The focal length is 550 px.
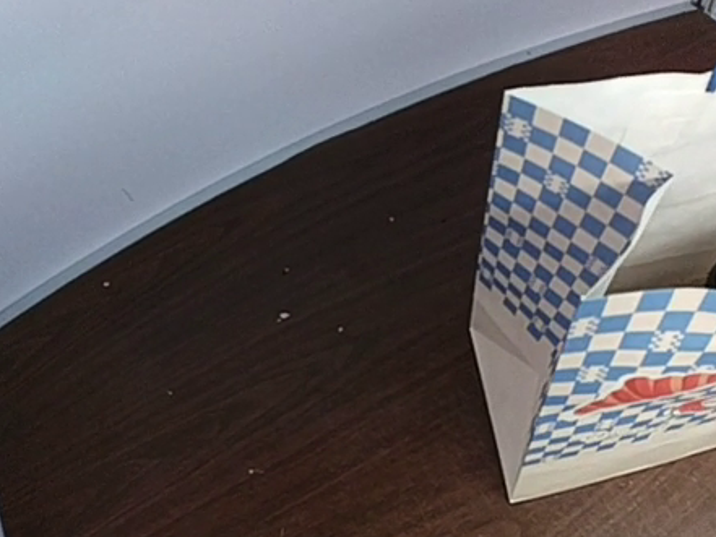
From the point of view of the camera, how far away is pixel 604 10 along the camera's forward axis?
2.131 feet

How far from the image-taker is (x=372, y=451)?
16.32 inches

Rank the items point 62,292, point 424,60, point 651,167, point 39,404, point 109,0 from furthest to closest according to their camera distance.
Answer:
point 424,60
point 62,292
point 39,404
point 109,0
point 651,167

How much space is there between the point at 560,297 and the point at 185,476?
337 millimetres

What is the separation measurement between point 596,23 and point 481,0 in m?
0.214

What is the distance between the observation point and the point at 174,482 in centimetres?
42.7

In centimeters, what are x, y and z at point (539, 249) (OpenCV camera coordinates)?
(9.6, -1.1, 27.7)

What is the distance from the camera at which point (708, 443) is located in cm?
33.6

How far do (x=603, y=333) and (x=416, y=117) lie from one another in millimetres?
468

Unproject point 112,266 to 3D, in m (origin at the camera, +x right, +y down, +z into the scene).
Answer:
(-0.270, -0.006, 0.562)

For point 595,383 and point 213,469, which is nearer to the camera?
point 595,383

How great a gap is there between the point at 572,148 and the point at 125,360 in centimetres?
44.9

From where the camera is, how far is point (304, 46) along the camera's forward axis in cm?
52.7

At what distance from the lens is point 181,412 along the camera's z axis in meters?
0.460

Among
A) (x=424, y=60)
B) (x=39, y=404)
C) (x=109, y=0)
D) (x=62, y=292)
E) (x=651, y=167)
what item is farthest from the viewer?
(x=424, y=60)

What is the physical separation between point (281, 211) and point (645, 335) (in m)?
0.432

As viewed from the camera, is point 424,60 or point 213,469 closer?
point 213,469

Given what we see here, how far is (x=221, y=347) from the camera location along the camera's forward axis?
0.486m

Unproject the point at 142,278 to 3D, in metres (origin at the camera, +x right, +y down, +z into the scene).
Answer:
(-0.227, 0.007, 0.546)

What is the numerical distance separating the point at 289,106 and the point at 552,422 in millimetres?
453

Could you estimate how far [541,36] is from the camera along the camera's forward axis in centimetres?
64.6

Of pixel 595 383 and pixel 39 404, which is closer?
pixel 595 383

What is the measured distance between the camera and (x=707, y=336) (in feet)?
0.545
